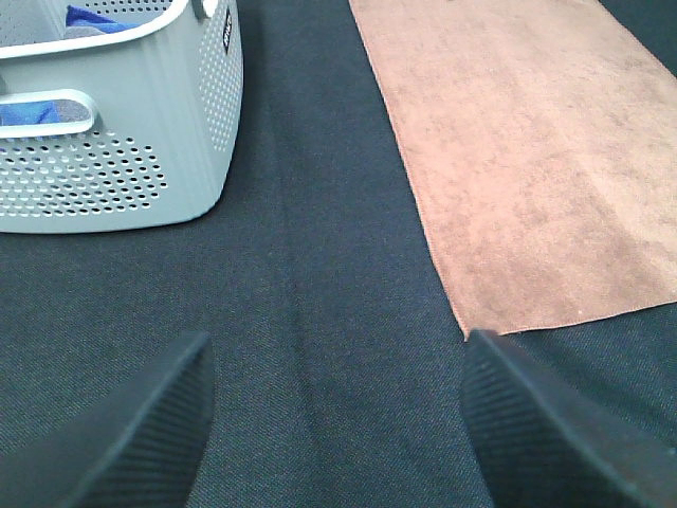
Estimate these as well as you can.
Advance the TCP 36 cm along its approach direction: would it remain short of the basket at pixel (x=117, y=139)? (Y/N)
N.
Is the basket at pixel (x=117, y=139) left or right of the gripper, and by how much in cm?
Something like 15.4 cm to the left.
